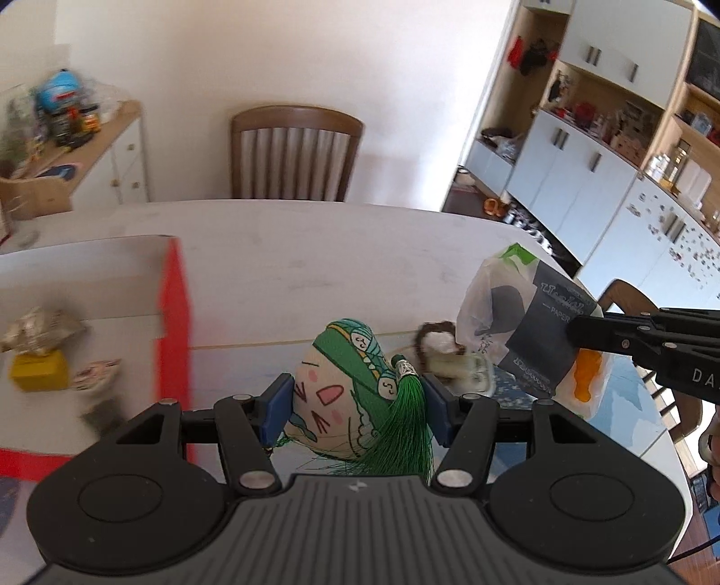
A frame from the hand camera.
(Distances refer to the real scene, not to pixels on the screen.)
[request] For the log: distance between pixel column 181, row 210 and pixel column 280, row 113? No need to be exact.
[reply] 635mm
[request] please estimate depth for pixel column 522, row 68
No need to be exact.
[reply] 2239mm
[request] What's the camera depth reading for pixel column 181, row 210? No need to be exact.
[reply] 493mm
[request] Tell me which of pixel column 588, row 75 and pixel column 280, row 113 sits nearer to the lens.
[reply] Pixel column 280, row 113
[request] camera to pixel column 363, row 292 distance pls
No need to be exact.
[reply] 447mm
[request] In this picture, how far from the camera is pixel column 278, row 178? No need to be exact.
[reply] 1123mm
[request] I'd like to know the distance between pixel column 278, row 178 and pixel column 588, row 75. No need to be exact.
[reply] 2348mm
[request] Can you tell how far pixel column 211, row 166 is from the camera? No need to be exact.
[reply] 1066mm
